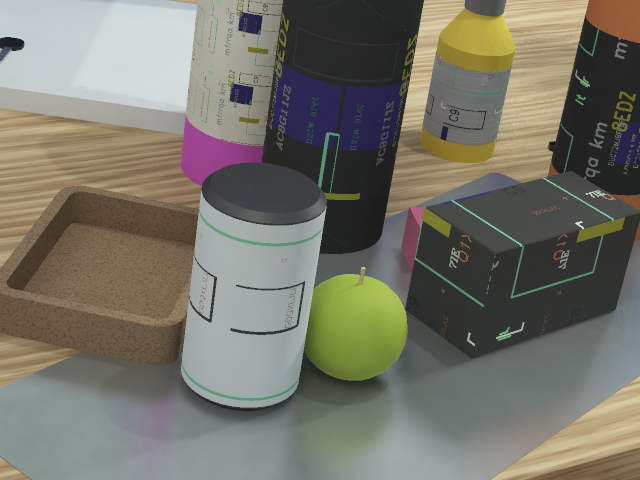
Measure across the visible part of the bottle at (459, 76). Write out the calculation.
True size ≈ 5.8 cm
Opposite edges: (432, 71), (507, 86)
Size in pixels = √((507 - 432)² + (86 - 71)²) = 76 px
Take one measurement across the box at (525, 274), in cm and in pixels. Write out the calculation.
True size ≈ 9.4 cm
Opposite edges: (504, 187), (540, 335)
Size in pixels = √((540 - 504)² + (335 - 187)²) = 152 px
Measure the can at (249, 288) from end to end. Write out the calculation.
True size ≈ 13.3 cm
Opposite edges: (230, 408), (269, 164)
Size in pixels = √((269 - 230)² + (408 - 164)²) = 247 px
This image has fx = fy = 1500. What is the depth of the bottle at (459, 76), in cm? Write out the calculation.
Depth = focal length · true size / size in pixels = 1500 · 5.8 / 76 = 114.5 cm
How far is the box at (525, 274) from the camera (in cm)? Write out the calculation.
Depth = focal length · true size / size in pixels = 1500 · 9.4 / 152 = 92.8 cm
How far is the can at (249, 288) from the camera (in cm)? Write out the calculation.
Depth = focal length · true size / size in pixels = 1500 · 13.3 / 247 = 80.8 cm
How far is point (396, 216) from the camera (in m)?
1.05
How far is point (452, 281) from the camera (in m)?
0.90
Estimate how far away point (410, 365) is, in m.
0.88
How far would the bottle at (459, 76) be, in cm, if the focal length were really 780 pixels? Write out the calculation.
Depth = focal length · true size / size in pixels = 780 · 5.8 / 76 = 59.5 cm
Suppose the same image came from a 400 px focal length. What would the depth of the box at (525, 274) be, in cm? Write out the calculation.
Depth = focal length · true size / size in pixels = 400 · 9.4 / 152 = 24.7 cm
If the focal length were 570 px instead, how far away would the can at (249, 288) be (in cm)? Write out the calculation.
Depth = focal length · true size / size in pixels = 570 · 13.3 / 247 = 30.7 cm
